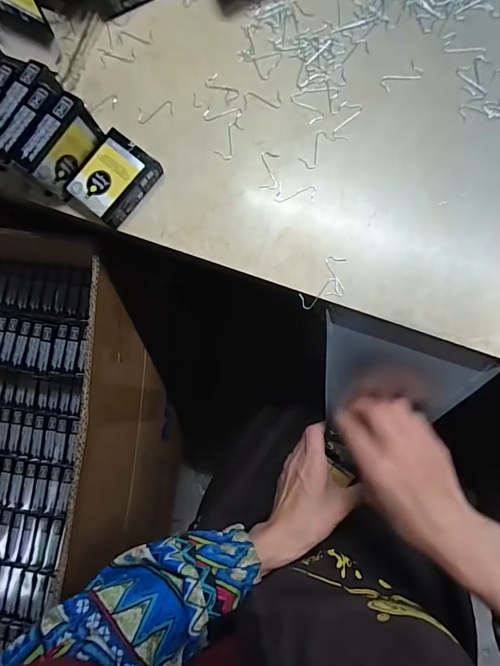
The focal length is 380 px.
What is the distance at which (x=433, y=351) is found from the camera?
33.1 cm

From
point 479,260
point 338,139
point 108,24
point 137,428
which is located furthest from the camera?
point 137,428

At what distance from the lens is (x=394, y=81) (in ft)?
1.13

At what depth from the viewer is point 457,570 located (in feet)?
0.88

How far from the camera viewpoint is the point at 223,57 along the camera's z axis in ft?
1.22

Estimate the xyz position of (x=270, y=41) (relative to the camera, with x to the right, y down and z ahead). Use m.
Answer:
(0.021, -0.270, 0.368)

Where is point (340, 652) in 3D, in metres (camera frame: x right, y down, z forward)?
(0.055, 0.193, 0.216)

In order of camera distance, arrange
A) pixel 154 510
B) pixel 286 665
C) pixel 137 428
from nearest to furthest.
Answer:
pixel 286 665 < pixel 137 428 < pixel 154 510

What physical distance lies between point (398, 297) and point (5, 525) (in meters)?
0.64

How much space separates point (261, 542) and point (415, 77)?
441 mm

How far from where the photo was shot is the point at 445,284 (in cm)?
31.0

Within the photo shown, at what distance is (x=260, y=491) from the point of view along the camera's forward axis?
0.48 meters

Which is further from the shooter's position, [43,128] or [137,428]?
[137,428]

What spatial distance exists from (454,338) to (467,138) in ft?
0.57

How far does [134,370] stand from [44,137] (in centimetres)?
27.7

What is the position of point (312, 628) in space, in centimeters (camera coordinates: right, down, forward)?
(4.4, 20.6, 25.0)

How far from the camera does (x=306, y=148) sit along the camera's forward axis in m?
0.35

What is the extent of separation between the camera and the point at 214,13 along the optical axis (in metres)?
0.38

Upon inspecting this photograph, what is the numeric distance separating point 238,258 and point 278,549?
268 millimetres

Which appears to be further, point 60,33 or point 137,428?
point 137,428

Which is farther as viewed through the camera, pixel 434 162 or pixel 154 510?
pixel 154 510

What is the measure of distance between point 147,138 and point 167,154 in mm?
24

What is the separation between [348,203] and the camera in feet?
1.09
